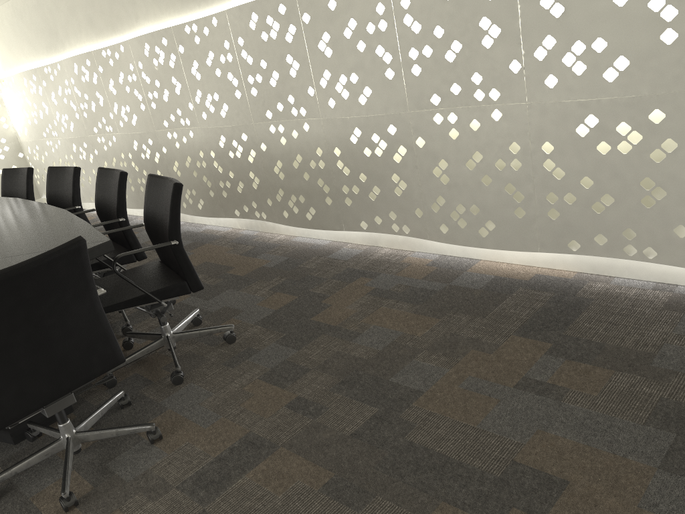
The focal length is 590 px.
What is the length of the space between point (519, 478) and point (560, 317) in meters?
0.88

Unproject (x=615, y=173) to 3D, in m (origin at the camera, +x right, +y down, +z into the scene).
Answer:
(1.03, -0.32, 2.25)

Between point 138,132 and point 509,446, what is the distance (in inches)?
151

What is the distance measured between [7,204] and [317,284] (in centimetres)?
176

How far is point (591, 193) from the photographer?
2346 millimetres

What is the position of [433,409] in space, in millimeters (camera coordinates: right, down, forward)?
(289, 487, 1892)

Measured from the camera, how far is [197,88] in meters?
3.86

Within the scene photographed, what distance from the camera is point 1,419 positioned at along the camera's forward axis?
1687mm

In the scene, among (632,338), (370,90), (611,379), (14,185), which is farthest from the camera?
(14,185)

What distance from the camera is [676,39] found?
1.94 meters

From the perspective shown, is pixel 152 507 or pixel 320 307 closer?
pixel 152 507

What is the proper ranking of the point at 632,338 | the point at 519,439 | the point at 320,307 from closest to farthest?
the point at 519,439
the point at 632,338
the point at 320,307

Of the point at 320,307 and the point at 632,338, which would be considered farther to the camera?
the point at 320,307

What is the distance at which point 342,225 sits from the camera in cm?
342

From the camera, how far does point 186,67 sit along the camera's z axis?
386cm

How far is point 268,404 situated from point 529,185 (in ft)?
4.59

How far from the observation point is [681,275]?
7.54 ft

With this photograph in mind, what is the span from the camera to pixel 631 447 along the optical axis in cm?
158

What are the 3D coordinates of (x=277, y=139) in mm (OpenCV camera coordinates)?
(-389, -700, 3536)

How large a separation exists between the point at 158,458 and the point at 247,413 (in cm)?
32

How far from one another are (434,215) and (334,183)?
0.68 metres

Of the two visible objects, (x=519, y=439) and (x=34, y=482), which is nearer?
(x=519, y=439)

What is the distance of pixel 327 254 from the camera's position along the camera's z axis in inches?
135
